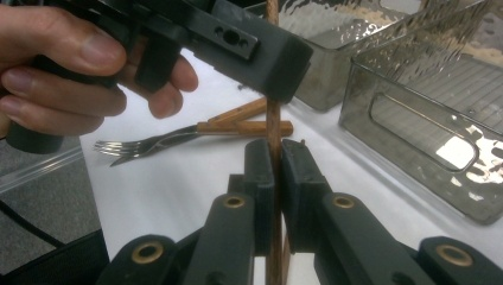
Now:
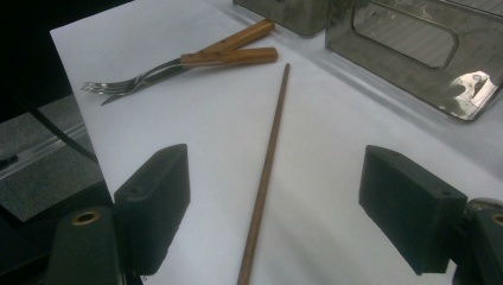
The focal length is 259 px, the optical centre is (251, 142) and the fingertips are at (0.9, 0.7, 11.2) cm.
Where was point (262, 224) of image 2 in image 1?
out of view
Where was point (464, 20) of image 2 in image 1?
[485, 137]
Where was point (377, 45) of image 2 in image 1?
[393, 136]
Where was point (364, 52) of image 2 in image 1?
[377, 135]
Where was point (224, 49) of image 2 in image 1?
[240, 117]
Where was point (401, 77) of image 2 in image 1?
[415, 167]
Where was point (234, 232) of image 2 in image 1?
out of view
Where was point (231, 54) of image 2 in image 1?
[249, 125]
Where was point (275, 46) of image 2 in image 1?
[291, 119]
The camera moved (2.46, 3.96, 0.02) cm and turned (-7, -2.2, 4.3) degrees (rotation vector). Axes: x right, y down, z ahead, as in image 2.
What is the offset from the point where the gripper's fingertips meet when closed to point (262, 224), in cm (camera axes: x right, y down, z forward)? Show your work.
In image 1: out of view, so can't triangulate
Estimated depth ≈ 16.7 cm
Right of the camera = (x - centre x) × depth / focal length = (262 - 251) × 16.7 / 259 = 0.7 cm
Down from the camera = (y - centre y) × depth / focal length = (224 - 142) × 16.7 / 259 = 5.3 cm
From the fingertips = (right, down, depth) - fingertips = (0.7, 5.3, 16.7) - (0.9, 0.7, 11.2) = (-0.2, 4.6, 5.5) cm
Between the fingers? no
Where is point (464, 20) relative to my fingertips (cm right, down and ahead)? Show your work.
In image 1: (485, 137)
Lens distortion: small
With the camera's turn undone = (485, 137) rotated by (7, 2.2, -4.3) degrees = (505, 85)
Parallax in y = 85 - 20 = 65 px
Pixels from centre = 85 - 142 = -57 px
Depth = (focal length × move down - pixels from centre × move ahead) / parallax = (259 × 3.96 - (-57) × 0.02) / 65 = (1025.64 - (-1.14)) / 65 = 1026.78 / 65 = 15.8 cm
Right of the camera = (x - centre x) × depth / focal length = (464 - 251) × 15.8 / 259 = 13.0 cm
Down from the camera = (y - centre y) × depth / focal length = (20 - 142) × 15.8 / 259 = -7.4 cm
From the fingertips = (right, down, depth) - fingertips = (13.0, -7.4, 15.8) - (0.9, 0.7, 11.2) = (12.1, -8.1, 4.6) cm
Between the fingers? no
